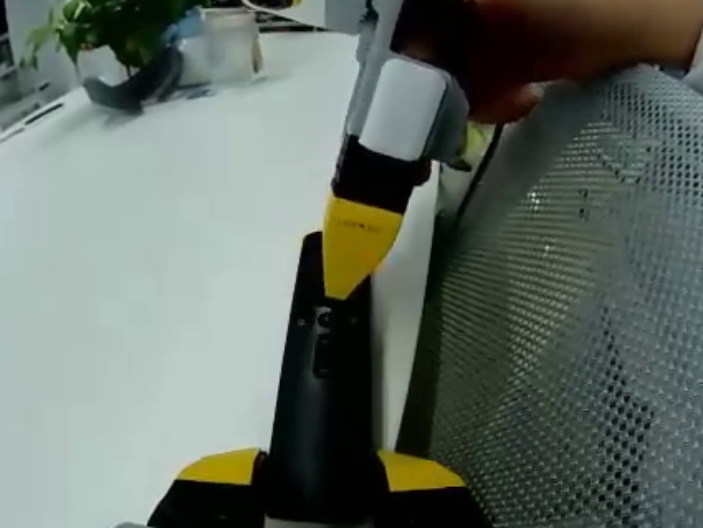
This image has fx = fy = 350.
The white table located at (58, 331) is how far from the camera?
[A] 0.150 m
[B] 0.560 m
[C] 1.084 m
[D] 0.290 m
[A] 0.150 m
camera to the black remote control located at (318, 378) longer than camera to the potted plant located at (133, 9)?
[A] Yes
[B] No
[B] No
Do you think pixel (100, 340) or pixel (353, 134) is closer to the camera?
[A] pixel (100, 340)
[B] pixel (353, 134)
[B] pixel (353, 134)
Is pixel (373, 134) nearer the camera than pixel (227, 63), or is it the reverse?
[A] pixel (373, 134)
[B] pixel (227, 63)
[A] pixel (373, 134)
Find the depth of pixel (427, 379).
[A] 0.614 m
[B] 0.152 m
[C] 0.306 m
[B] 0.152 m
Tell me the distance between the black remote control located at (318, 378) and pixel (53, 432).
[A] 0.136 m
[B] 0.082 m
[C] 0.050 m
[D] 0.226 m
[A] 0.136 m
